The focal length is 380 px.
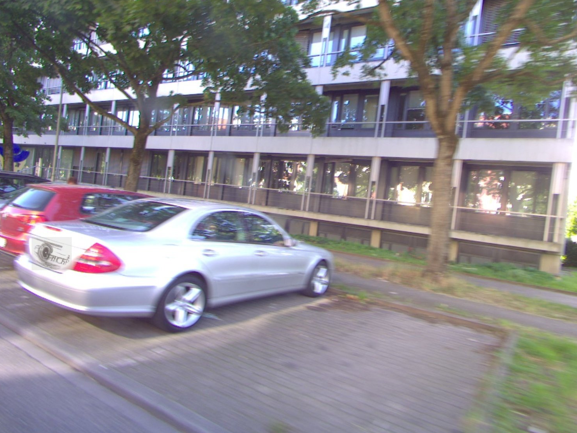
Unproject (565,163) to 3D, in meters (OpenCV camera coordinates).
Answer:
(10.29, -1.92, 13.50)

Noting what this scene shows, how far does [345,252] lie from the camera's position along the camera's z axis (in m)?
13.2

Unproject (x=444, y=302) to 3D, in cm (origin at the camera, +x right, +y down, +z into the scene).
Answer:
(290, 153, 691)

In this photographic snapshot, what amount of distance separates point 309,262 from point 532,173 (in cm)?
1373

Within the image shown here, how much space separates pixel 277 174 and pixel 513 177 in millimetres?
12533

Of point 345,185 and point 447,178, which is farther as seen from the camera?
point 345,185

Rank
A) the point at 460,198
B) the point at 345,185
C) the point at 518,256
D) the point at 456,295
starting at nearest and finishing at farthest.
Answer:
the point at 456,295
the point at 518,256
the point at 460,198
the point at 345,185

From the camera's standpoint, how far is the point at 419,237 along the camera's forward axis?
17705 mm

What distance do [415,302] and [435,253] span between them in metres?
2.07

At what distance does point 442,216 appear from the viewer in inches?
326

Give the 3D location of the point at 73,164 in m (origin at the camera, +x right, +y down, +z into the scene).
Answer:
(-19.22, -4.54, 36.70)

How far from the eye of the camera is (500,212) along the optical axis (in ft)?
51.6

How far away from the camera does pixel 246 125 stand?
76.2 ft

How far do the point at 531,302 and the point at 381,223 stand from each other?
1055cm

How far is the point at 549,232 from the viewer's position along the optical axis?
14.6 metres

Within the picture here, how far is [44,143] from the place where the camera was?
37.5 m

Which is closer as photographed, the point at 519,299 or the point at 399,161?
the point at 519,299

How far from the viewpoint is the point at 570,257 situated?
21.9 m

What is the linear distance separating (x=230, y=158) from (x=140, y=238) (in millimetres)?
21989

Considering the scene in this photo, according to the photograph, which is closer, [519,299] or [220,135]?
[519,299]

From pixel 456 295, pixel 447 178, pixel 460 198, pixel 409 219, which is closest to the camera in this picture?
pixel 456 295

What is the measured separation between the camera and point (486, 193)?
16.5m

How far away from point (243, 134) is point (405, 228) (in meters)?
12.6
